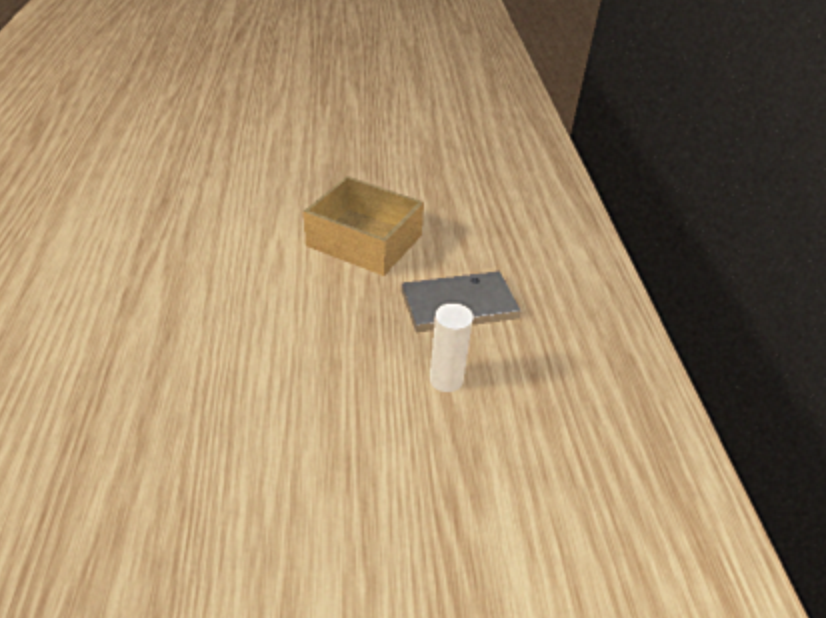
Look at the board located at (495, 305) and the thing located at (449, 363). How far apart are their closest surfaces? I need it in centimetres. 6
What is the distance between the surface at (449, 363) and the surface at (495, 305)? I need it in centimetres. 14
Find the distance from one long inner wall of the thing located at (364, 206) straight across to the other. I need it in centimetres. 9
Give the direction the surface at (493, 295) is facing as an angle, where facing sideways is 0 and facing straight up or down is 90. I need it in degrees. 90
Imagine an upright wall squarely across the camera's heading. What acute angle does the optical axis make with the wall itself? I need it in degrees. 48
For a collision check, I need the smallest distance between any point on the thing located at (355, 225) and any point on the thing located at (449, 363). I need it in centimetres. 16
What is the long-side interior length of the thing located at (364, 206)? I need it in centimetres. 11
